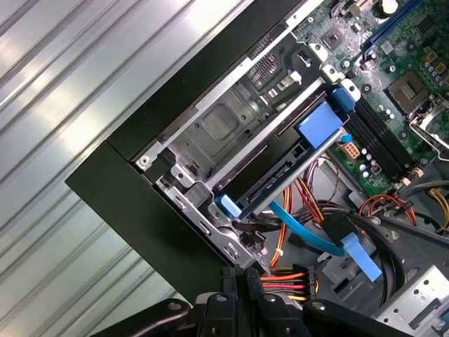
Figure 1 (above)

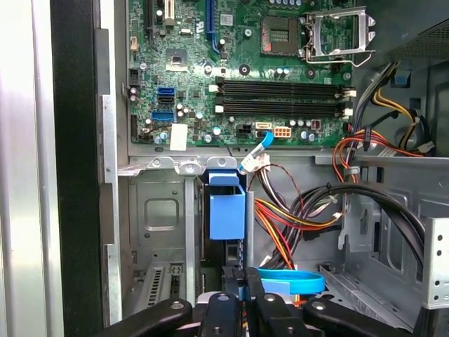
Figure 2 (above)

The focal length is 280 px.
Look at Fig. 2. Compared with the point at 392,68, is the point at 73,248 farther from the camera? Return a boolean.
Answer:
false
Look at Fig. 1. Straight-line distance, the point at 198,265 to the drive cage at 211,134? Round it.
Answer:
0.19 metres
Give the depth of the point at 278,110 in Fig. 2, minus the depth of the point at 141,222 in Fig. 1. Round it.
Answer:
0.13 metres
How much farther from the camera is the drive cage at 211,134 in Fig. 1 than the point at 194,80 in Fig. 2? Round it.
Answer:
0.04 metres
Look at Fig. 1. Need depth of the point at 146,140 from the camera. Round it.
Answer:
0.16 metres
